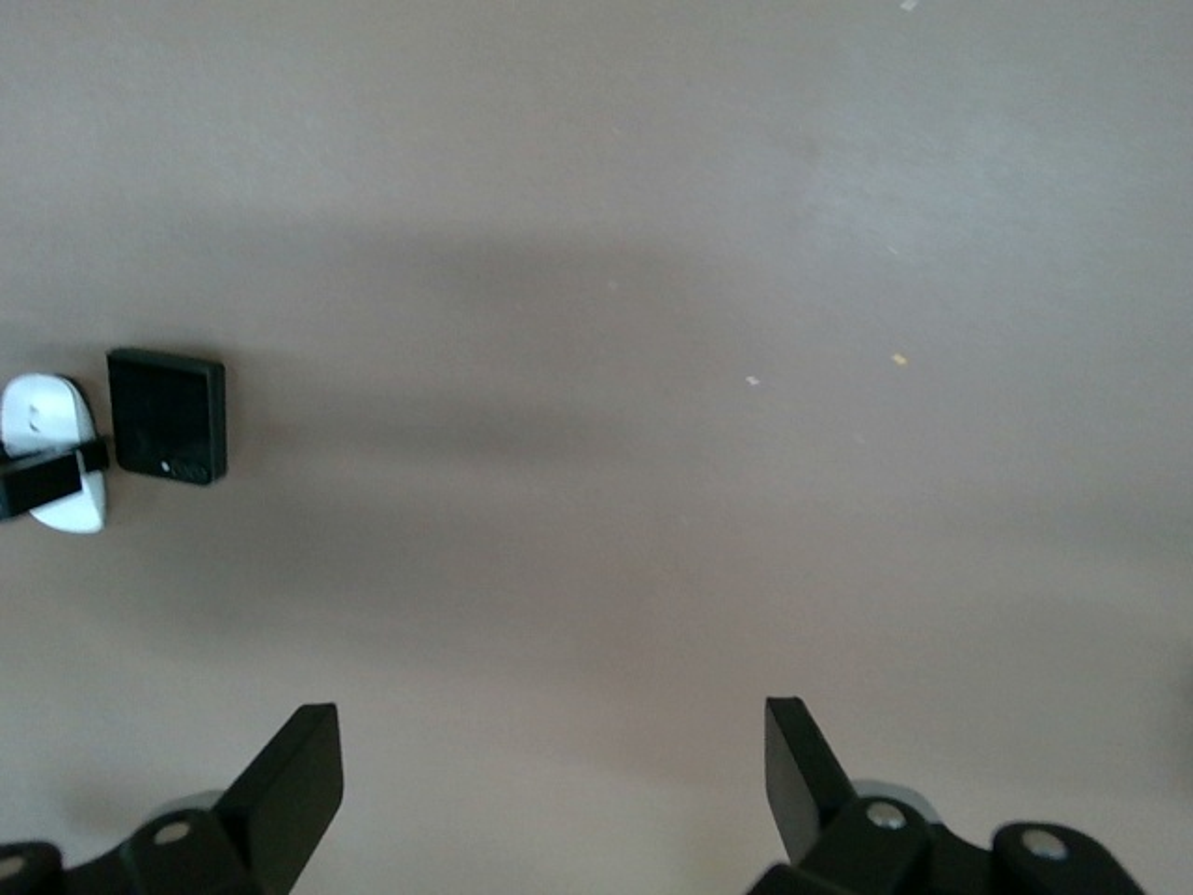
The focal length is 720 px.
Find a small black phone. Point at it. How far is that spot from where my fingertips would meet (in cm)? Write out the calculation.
Where the fingertips would meet: at (553, 713), depth ≈ 16.4 cm
Small black phone: at (168, 396), depth ≈ 46.1 cm
Ahead = object depth - fingertip depth = 46.1 - 16.4 = 29.7 cm
Right of the fingertips ≈ -26.8 cm
Down from the fingertips ≈ -9.5 cm
Total distance = √(ahead² + right² + down²) = √(29.7² + (-26.8)² + (-9.5)²) = 41.1 cm
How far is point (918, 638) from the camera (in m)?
0.458
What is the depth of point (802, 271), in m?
0.401
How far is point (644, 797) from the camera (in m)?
0.525
